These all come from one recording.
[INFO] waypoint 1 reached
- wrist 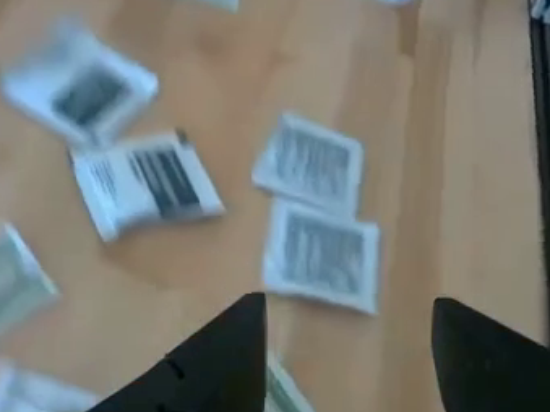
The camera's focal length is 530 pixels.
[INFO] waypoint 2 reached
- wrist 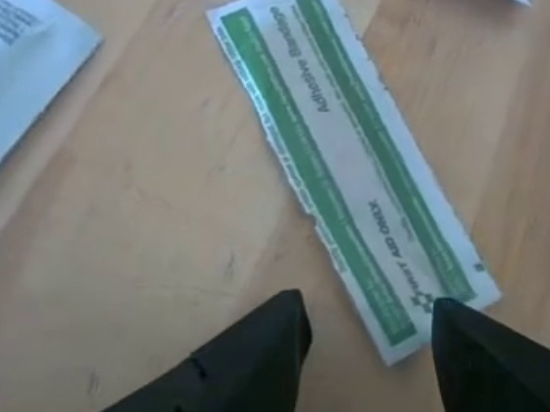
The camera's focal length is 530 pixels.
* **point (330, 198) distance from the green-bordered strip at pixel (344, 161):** 0.8 cm.
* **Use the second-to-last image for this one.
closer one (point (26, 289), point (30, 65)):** Point (26, 289).
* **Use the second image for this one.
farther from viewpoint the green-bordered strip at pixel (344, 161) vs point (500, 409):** The green-bordered strip at pixel (344, 161).
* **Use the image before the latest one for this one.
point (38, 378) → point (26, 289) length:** 3.5 cm.
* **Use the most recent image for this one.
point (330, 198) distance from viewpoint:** 9.4 cm.
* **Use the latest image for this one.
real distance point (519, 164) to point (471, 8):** 3.6 cm.
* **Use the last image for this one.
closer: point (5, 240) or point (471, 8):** Point (5, 240).
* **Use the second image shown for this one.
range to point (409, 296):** 9.1 cm.
